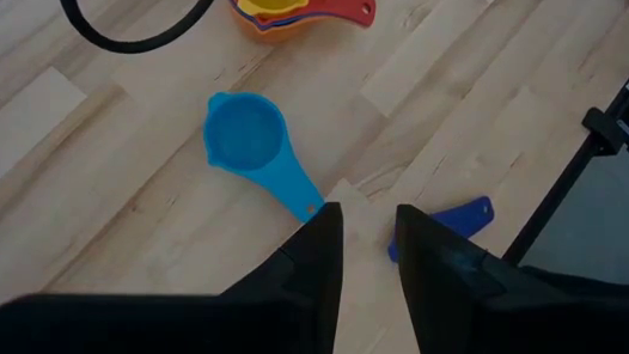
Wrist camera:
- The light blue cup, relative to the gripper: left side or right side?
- Left
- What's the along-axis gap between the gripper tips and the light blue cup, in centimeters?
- 25.2 cm
